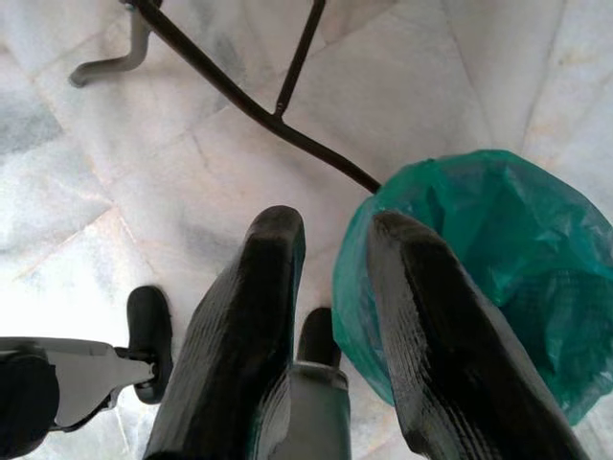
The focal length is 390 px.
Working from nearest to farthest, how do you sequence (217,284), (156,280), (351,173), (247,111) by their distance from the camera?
(217,284), (247,111), (351,173), (156,280)

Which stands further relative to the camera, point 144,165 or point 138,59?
point 144,165

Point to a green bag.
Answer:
[479, 268]

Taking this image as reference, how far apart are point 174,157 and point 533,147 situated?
0.639 metres

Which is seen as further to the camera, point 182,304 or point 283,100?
point 182,304

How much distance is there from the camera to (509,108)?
68.7 cm

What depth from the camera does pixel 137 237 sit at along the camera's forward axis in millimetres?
684

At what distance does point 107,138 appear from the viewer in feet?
2.343

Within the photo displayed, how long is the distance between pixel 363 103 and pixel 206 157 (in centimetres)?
29.9

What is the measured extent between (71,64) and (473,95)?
2.501ft

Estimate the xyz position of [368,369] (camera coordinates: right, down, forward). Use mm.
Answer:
(63, 149, 396)

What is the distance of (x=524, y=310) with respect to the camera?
0.494m

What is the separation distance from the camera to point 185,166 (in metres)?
0.695

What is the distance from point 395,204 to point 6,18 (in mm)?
880

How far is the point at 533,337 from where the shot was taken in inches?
18.21

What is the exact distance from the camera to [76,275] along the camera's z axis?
26.84 inches

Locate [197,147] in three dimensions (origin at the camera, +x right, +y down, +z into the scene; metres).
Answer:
(-0.199, -0.140, 0.698)

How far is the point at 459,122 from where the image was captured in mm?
682
